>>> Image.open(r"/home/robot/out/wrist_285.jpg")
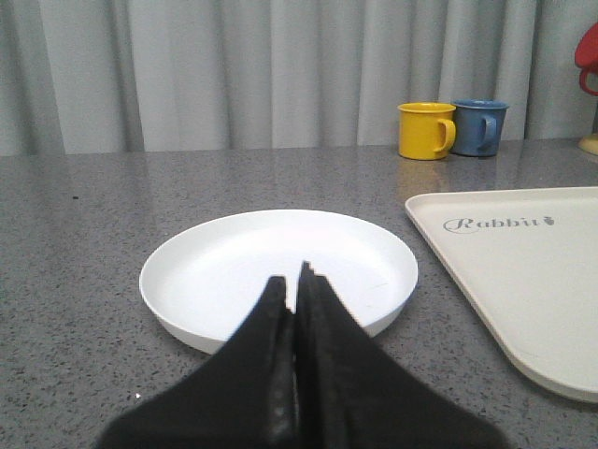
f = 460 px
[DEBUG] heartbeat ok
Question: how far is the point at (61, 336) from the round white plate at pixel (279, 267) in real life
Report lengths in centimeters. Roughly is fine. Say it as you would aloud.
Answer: fifteen centimetres

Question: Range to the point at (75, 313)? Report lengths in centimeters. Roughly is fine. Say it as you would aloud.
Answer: thirty centimetres

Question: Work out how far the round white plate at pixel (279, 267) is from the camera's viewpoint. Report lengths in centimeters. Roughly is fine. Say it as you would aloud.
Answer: thirty-five centimetres

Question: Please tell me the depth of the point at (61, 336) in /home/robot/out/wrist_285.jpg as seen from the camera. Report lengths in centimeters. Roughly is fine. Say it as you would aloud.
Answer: twenty-eight centimetres

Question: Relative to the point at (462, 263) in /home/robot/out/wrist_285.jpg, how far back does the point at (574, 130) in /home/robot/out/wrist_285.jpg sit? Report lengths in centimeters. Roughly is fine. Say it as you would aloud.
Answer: forty centimetres

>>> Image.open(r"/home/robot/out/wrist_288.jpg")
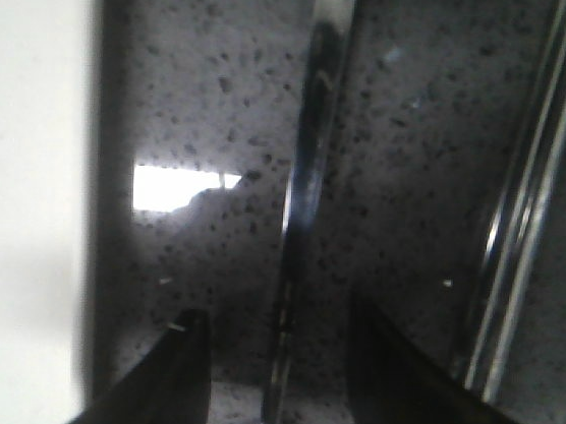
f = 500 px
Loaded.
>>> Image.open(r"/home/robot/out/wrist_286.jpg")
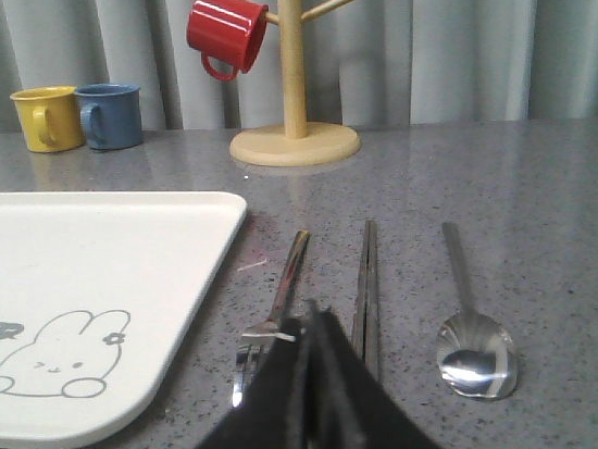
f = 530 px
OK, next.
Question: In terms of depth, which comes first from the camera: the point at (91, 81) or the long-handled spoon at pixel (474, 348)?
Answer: the long-handled spoon at pixel (474, 348)

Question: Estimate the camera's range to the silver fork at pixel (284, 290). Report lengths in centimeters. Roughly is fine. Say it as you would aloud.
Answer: thirty-two centimetres

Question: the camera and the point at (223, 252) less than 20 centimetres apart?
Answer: no

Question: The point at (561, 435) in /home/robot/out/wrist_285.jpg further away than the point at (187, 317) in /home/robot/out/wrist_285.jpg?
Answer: no

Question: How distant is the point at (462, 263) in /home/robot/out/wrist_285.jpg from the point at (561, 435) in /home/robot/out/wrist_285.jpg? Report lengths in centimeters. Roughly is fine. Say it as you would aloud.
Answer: sixteen centimetres

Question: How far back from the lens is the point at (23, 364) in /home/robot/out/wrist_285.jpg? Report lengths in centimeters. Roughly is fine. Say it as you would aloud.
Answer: twenty-five centimetres

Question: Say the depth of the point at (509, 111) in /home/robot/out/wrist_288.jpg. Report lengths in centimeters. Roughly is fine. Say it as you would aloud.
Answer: eleven centimetres

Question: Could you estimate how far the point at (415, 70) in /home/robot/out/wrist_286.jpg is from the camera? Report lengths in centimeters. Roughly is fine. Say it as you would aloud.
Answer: sixty-six centimetres

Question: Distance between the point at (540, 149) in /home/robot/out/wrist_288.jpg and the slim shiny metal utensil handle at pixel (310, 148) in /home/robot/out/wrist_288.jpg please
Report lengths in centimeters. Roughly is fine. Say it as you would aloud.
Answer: five centimetres

